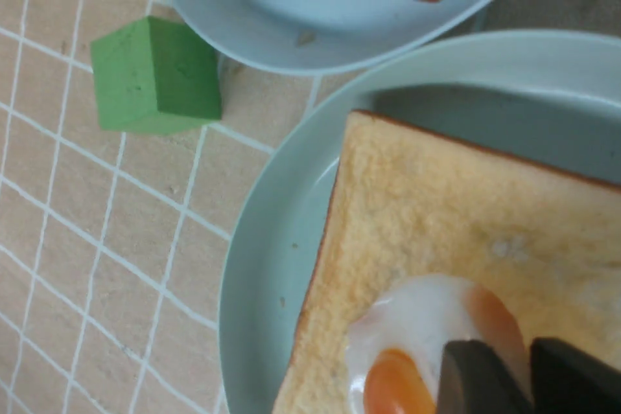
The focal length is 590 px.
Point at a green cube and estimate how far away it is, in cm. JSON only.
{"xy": [155, 60], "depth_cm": 21.2}
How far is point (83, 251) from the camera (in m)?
0.303
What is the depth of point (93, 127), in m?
0.289
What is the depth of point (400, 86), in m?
0.176
